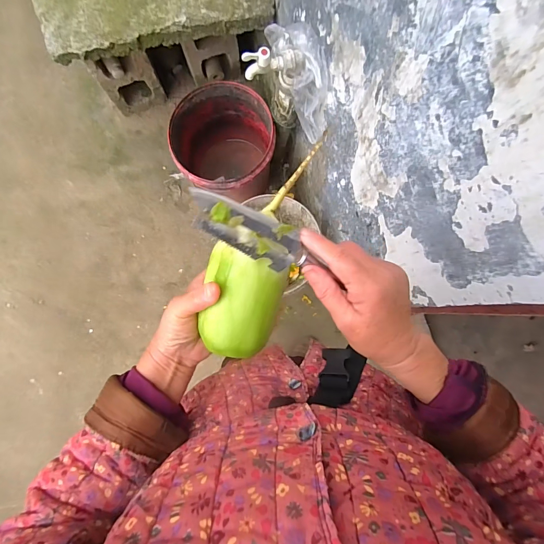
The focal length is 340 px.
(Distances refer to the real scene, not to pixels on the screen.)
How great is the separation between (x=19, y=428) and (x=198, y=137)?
1226 mm

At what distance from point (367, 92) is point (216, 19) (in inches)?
21.67

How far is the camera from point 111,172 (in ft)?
4.318

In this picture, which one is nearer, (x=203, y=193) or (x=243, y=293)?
(x=203, y=193)

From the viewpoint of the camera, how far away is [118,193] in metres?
1.315

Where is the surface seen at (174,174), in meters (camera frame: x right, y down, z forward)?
(-0.382, -0.380, 1.325)

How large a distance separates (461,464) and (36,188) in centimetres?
152.6

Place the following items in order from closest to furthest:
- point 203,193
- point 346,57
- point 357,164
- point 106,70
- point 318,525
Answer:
point 318,525 < point 203,193 < point 346,57 < point 357,164 < point 106,70

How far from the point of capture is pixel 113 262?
128.7 cm

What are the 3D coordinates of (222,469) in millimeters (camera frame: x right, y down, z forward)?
(-32, 130, 223)

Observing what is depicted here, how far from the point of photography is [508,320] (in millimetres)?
1240

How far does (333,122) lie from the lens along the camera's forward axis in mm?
820

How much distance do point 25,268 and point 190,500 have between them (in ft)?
4.589

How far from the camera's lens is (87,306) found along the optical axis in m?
1.290

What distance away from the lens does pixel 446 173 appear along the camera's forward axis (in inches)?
19.44

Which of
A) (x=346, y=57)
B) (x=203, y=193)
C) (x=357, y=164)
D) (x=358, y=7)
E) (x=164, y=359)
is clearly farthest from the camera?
(x=357, y=164)

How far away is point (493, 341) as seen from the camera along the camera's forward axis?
1263mm

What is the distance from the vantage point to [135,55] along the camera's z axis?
1.070 metres

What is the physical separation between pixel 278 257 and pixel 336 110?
24.10 inches

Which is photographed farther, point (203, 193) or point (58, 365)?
point (58, 365)

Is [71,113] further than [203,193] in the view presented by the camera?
Yes

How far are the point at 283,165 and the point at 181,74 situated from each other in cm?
53.5

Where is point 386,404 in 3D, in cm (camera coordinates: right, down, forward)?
(13.3, 15.4, 39.3)
